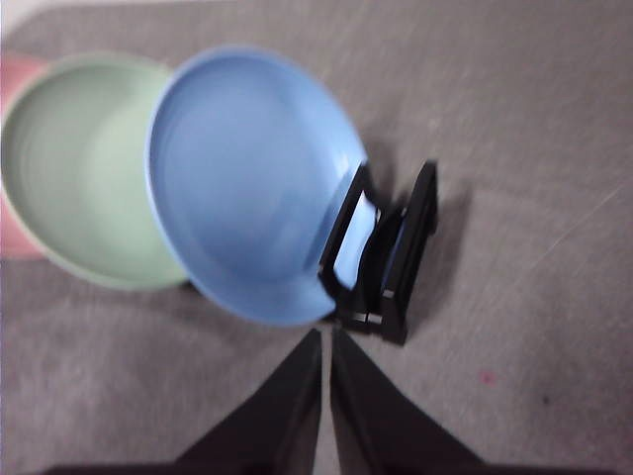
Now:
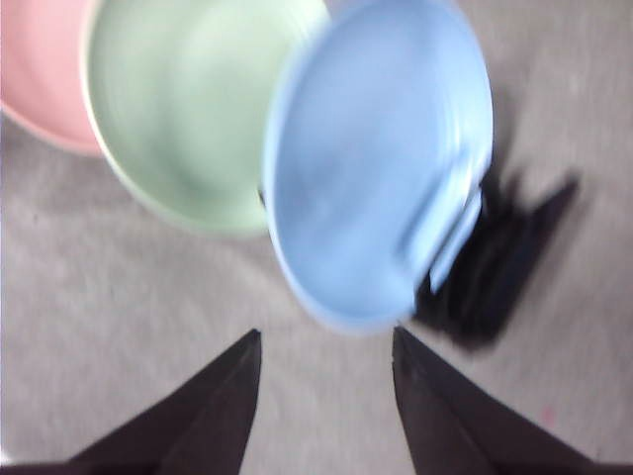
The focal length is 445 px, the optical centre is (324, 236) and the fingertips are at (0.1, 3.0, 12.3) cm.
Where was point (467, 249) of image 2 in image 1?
[369, 250]
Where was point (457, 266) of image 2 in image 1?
[364, 264]
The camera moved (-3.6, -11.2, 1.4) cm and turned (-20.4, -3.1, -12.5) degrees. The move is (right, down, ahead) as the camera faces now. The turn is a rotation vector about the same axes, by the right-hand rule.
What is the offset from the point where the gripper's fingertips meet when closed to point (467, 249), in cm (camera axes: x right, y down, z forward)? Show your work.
Match in image 1: (369, 250)
Lens distortion: small
Corrected for the turn = (369, 250) rotated by (20.4, 3.1, 12.5) degrees = (410, 100)
Shift in y = 100 - 249 = -149 px
Pixels from centre = 100 - 236 = -136 px
Depth = (focal length × move down - pixels from centre × move ahead) / shift = (445 × (-11.2) - (-136) × 1.4) / (-149) = (-4984 - (-190.4)) / (-149) = -4793.6 / (-149) = 32.2 cm
Right of the camera = (x - centre x) × depth / focal length = (467 - 324) × 32.2 / 445 = 10.3 cm
Down from the camera = (y - centre y) × depth / focal length = (249 - 236) × 32.2 / 445 = 0.9 cm
From the fingertips = (right, down, depth) - fingertips = (10.3, 0.9, 32.2) - (0.1, 3.0, 12.3) = (10.2, -2.1, 19.9) cm
Between the fingers? no
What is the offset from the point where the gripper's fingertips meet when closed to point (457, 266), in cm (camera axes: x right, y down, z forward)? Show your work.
Match in image 1: (364, 264)
Lens distortion: small
Corrected for the turn = (364, 264) rotated by (20.4, 3.1, 12.5) degrees = (401, 114)
Shift in y = 114 - 266 = -152 px
Pixels from centre = 114 - 236 = -122 px
Depth = (focal length × move down - pixels from centre × move ahead) / shift = (445 × (-11.2) - (-122) × 1.4) / (-152) = (-4984 - (-170.8)) / (-152) = -4813.2 / (-152) = 31.7 cm
Right of the camera = (x - centre x) × depth / focal length = (457 - 324) × 31.7 / 445 = 9.5 cm
Down from the camera = (y - centre y) × depth / focal length = (266 - 236) × 31.7 / 445 = 2.1 cm
From the fingertips = (right, down, depth) - fingertips = (9.5, 2.1, 31.7) - (0.1, 3.0, 12.3) = (9.4, -0.9, 19.4) cm
Between the fingers? no
